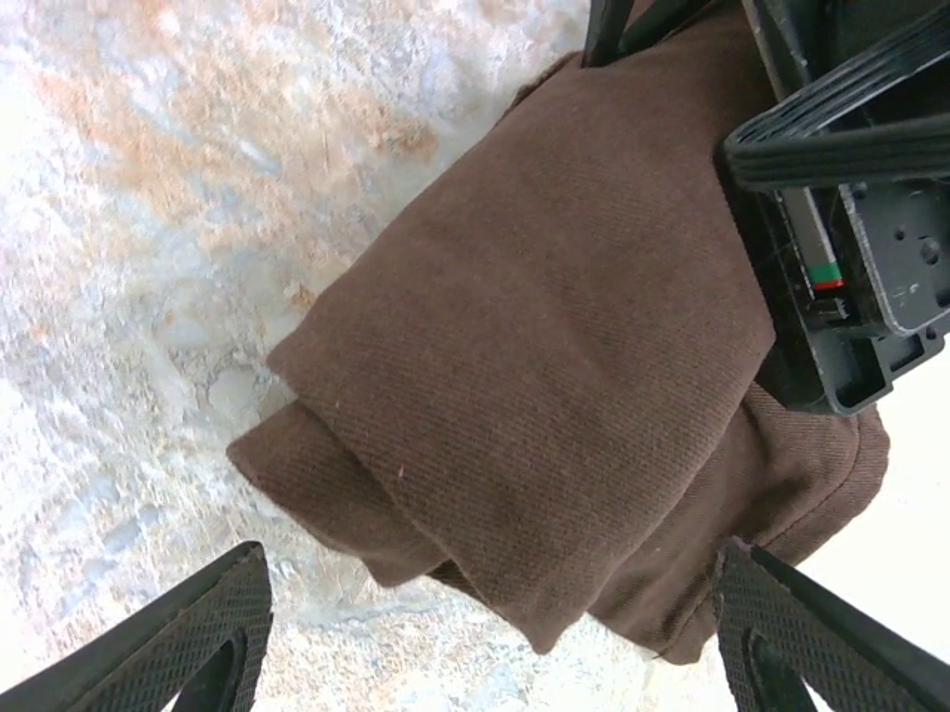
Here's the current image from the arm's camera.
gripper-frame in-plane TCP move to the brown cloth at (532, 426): Right by 8 millimetres; up by 13 millimetres
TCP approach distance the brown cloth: 23 millimetres
